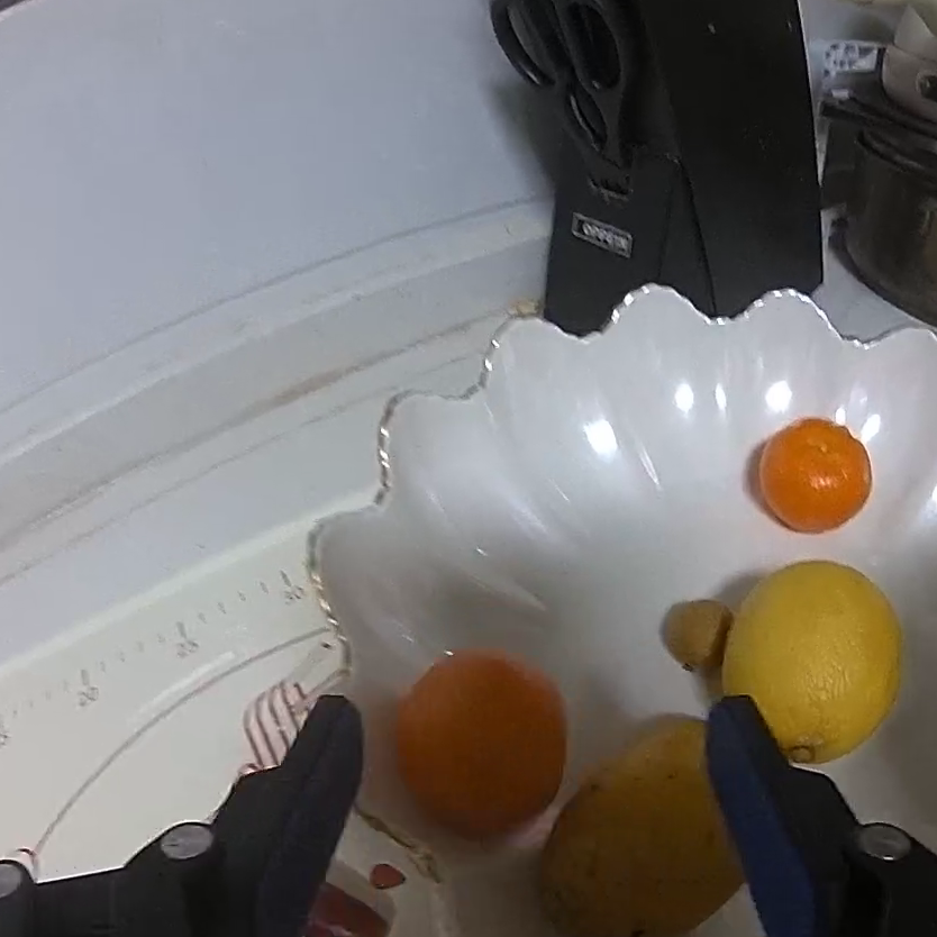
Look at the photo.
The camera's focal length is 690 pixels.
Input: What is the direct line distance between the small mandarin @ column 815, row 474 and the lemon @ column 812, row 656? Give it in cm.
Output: About 9.7 cm apart.
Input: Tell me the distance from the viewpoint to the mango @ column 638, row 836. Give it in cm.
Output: Roughly 14.9 cm.
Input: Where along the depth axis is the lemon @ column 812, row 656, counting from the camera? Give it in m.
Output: Approximately 0.172 m.
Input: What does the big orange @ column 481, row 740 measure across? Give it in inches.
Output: It measures about 1.6 in.
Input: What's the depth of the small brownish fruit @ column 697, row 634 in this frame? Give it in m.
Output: About 0.214 m from the camera.
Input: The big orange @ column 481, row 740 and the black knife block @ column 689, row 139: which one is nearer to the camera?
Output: The big orange is nearer the lens.
